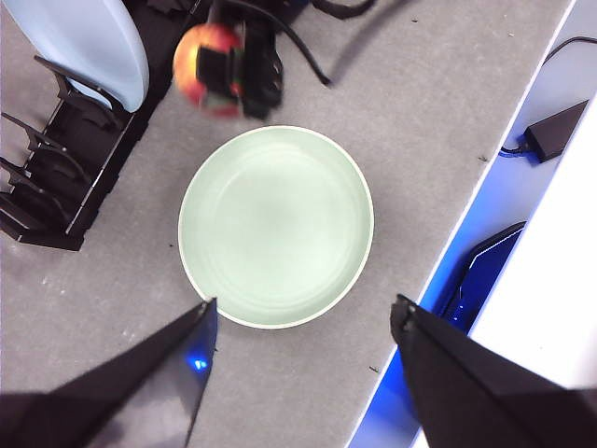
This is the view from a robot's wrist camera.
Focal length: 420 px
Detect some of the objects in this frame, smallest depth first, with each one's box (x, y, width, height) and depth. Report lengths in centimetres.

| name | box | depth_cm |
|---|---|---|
| light green plate | [178, 126, 195, 203] | 43.3 |
| light blue plate | [3, 0, 146, 112] | 43.5 |
| black dish rack | [0, 0, 208, 250] | 50.5 |
| black power adapter | [519, 101, 69, 61] | 103.3 |

